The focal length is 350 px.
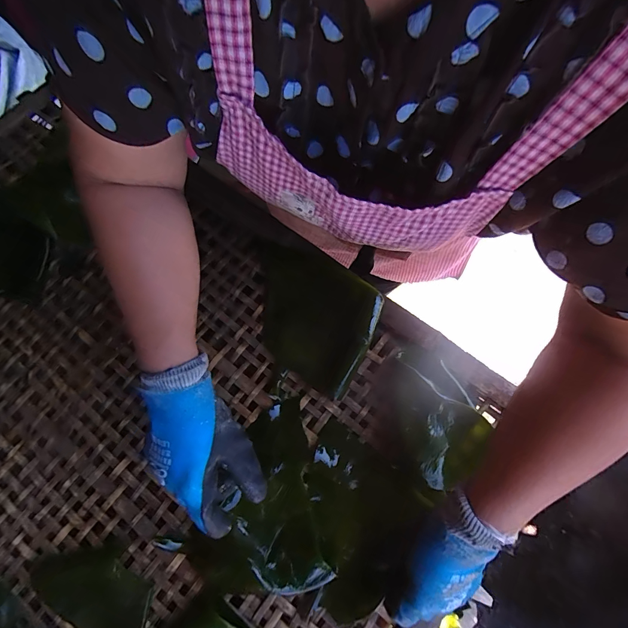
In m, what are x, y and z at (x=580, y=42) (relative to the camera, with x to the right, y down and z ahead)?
(0.118, -0.120, 0.153)

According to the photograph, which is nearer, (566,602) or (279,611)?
(279,611)

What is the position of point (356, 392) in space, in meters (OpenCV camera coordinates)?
(0.055, 0.101, 0.445)

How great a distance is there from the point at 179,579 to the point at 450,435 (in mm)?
358

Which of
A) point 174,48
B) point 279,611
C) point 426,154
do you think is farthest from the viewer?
point 279,611

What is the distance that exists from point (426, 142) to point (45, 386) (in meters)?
0.532

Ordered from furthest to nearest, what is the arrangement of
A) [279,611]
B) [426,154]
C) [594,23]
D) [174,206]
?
[279,611] → [174,206] → [426,154] → [594,23]

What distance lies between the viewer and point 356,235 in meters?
0.308

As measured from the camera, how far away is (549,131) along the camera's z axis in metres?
0.187

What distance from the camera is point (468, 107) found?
0.652 ft

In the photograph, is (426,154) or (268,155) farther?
(268,155)

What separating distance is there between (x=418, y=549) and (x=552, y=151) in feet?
1.125

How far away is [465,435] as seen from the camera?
0.418 m

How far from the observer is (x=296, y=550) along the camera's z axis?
0.394 metres

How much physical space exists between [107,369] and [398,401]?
0.385m

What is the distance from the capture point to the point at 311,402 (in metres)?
0.443

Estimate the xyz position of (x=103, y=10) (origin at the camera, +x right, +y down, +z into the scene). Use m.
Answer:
(-0.115, -0.165, 0.188)

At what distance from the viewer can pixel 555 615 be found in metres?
1.062

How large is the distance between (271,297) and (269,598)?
1.169ft

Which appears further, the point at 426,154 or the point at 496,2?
the point at 426,154

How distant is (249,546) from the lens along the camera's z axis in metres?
0.395

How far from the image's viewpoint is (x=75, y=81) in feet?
0.743

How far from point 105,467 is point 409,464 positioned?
377 mm
